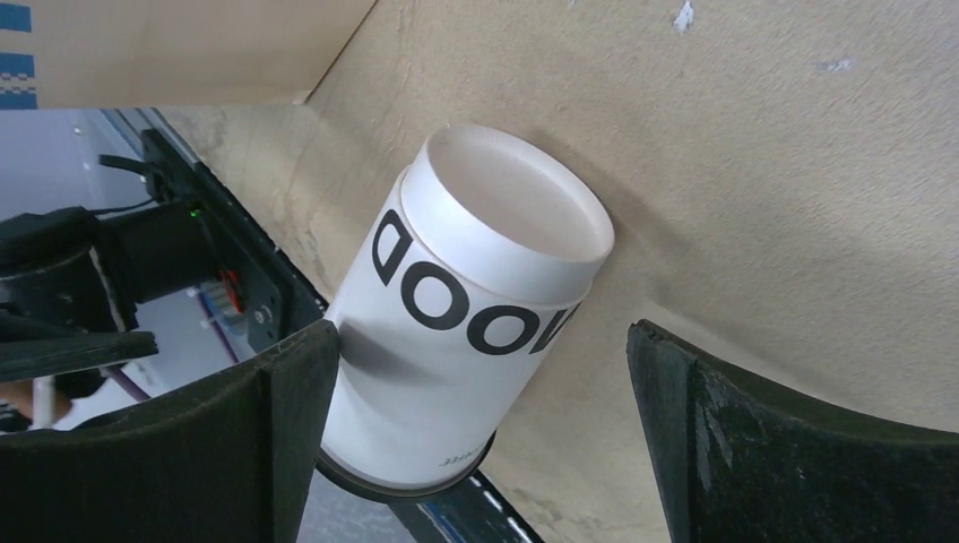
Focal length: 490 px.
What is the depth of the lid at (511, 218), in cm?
12.9
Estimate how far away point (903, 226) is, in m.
0.11
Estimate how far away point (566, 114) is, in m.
0.16
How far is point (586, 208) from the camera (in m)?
0.15
